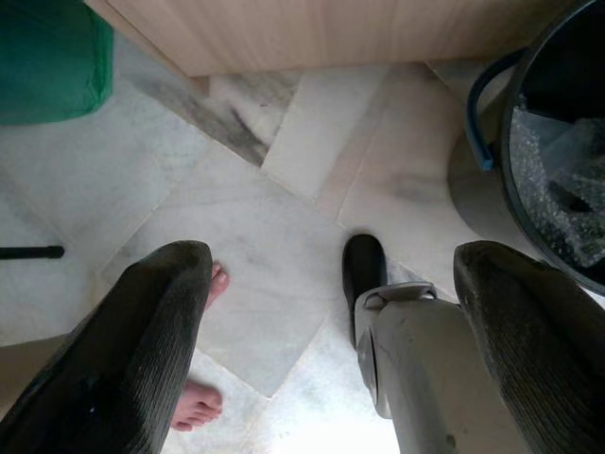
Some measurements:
Prompt: If you stretched a string from the spot at [514, 188] straight to the floor at [284, 181], how long would it be? [cm]
Response: 39.2

